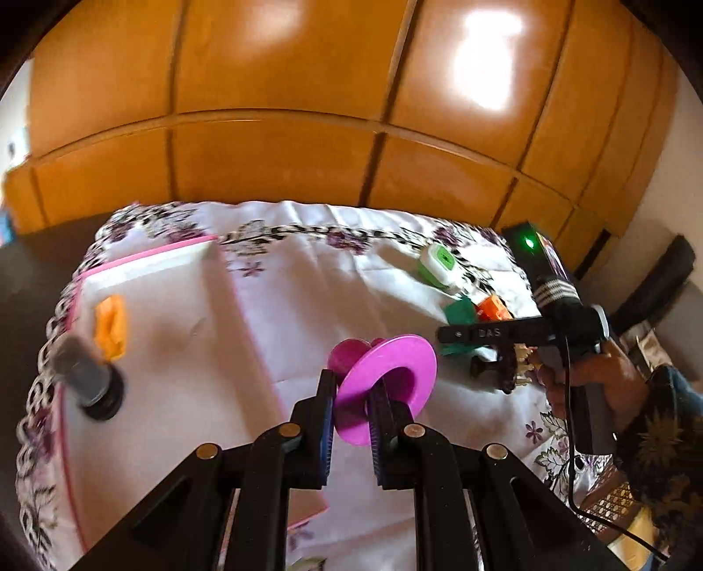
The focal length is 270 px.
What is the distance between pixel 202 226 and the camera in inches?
13.61

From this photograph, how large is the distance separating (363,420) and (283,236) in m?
0.309

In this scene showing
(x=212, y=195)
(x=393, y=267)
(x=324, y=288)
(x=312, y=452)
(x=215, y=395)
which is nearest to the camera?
(x=312, y=452)

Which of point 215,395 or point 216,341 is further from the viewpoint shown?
point 216,341

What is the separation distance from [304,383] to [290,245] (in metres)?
0.200

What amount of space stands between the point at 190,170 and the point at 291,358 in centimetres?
40.6

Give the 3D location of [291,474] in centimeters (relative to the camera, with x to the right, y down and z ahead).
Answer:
(-1.5, 4.4, 6.0)

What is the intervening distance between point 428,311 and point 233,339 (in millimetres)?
227

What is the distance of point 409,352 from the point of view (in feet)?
0.361

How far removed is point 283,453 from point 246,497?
1.9 cm

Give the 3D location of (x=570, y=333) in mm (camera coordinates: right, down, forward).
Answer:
(162, 19, 148)

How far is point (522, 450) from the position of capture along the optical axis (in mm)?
208

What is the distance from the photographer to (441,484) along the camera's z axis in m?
0.051

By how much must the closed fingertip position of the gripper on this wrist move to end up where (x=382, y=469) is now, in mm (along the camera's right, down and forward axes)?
(9, 10, -66)

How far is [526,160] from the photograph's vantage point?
0.515 meters

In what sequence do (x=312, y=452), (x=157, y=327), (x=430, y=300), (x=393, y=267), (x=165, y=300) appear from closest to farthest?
(x=312, y=452) → (x=157, y=327) → (x=165, y=300) → (x=430, y=300) → (x=393, y=267)

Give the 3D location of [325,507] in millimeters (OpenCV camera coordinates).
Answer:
(-14, 122, 130)

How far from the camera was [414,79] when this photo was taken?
0.350 meters

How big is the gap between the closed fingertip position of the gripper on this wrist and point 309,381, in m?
0.105

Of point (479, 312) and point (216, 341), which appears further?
point (479, 312)

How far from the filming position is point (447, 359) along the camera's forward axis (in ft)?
0.916

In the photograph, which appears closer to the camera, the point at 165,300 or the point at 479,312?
the point at 165,300

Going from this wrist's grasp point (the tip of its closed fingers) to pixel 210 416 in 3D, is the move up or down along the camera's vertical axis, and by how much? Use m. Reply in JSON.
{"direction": "down", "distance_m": 0.050}

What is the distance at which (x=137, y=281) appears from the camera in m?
0.246

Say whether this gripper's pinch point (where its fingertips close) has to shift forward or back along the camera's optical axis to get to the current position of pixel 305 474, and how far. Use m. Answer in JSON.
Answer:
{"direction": "back", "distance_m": 0.070}

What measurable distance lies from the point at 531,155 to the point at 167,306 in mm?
821

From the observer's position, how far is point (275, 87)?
32.1cm
